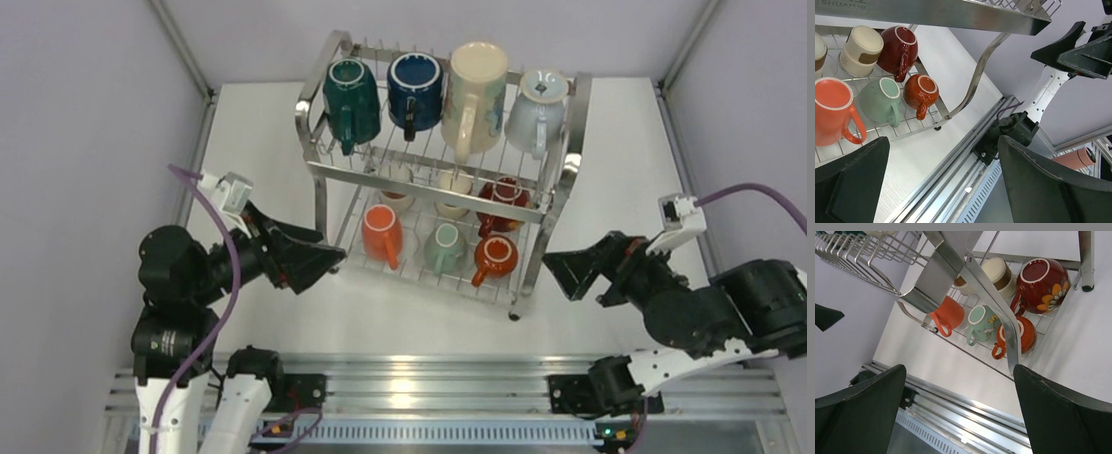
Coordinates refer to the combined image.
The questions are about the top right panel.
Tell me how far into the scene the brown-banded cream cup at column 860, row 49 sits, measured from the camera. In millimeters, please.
403
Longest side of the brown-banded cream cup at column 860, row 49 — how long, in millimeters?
106
